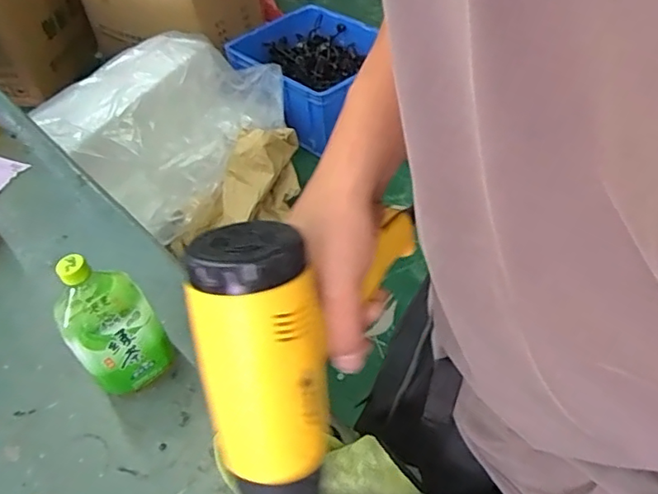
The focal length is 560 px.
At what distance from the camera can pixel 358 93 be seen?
37.8 centimetres

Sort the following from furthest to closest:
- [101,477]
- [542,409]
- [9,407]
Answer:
[9,407]
[101,477]
[542,409]

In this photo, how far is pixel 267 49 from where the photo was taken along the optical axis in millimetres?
2235

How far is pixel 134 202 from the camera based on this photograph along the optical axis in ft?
5.631

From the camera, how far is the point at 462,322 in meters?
0.327

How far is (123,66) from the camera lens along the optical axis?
1.829m

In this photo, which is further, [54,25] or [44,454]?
[54,25]

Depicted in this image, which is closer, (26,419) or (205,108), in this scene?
(26,419)

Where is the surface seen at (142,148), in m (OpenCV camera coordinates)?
(-0.582, -0.307, 1.746)

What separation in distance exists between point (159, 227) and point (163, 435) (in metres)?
1.033

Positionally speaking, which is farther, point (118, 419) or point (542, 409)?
point (118, 419)

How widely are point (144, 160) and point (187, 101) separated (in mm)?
272

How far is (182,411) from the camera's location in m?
0.684

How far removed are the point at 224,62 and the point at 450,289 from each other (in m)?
1.930

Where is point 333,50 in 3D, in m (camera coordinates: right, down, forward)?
(0.019, -0.767, 2.184)

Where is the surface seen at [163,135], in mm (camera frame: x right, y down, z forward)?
(-538, -362, 1815)

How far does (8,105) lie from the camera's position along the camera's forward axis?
1146 millimetres

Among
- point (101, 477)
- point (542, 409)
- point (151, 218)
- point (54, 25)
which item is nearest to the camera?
point (542, 409)

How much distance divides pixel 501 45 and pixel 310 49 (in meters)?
2.129

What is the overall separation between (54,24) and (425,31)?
270.0cm

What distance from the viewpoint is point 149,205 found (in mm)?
1726

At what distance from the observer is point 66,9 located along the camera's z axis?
251.5cm

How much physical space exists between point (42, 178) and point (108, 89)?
0.822 meters
